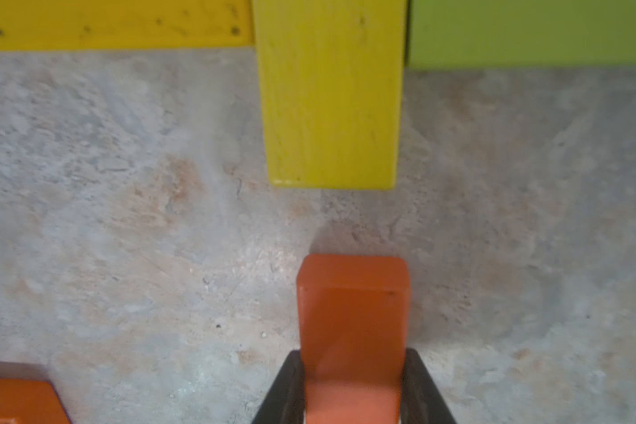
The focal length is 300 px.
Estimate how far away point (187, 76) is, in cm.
7.8
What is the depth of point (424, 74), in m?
0.073
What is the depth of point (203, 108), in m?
0.080
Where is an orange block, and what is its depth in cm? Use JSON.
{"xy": [353, 291], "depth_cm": 7.8}
